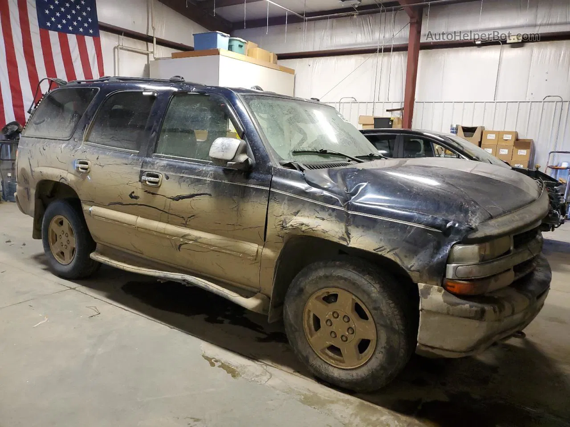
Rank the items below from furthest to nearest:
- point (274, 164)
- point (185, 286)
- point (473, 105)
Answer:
point (473, 105) → point (185, 286) → point (274, 164)

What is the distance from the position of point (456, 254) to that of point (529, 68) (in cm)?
1038

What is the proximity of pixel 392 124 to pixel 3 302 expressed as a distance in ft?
30.3

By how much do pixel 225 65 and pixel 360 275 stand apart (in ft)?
28.5

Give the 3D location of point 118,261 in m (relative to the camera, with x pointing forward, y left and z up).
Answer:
(3.61, 1.47, -0.42)

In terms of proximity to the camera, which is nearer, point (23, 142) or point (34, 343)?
point (34, 343)

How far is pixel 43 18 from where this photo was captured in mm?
9172

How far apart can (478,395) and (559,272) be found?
146 inches

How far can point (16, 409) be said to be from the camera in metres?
2.24

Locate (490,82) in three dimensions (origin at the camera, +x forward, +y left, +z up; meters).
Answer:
(10.59, -5.30, 3.37)

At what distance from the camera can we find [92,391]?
2422 millimetres

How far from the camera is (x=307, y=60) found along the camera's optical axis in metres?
13.1

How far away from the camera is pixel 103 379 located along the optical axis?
2.55m

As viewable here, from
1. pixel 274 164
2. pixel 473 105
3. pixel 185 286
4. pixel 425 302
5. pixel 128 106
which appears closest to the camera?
pixel 425 302

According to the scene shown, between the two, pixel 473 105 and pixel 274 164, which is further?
pixel 473 105

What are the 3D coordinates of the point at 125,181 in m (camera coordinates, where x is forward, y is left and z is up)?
(3.31, 1.29, 0.26)

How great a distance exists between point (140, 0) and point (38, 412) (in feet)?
38.7

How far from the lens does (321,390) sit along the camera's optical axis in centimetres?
253

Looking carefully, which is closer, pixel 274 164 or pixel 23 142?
pixel 274 164

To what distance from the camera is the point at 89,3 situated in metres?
9.81

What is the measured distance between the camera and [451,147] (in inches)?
234

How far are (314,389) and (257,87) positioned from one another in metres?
2.71

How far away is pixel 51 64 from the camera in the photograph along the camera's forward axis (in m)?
9.48
